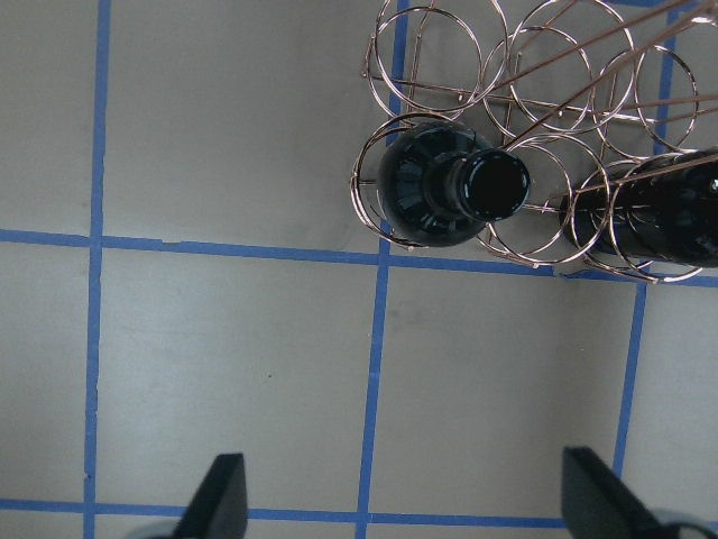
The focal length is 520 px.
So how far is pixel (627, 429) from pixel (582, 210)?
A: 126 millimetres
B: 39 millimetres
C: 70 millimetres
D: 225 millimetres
D
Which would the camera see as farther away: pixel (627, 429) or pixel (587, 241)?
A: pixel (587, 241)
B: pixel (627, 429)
B
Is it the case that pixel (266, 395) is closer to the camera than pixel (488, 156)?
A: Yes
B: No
B
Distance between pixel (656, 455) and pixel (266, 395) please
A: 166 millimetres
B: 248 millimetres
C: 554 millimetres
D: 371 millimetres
D
